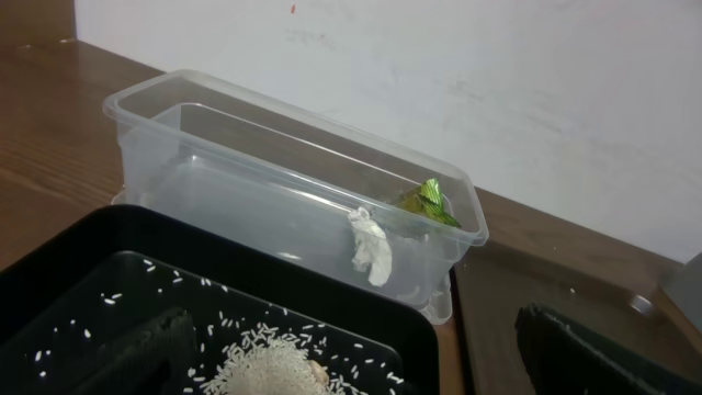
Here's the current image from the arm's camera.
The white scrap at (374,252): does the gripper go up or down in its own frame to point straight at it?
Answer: Down.
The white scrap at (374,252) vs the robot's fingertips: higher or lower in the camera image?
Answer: Higher.
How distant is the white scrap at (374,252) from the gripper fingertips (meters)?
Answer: About 0.204 m.
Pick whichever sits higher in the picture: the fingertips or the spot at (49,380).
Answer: The fingertips.
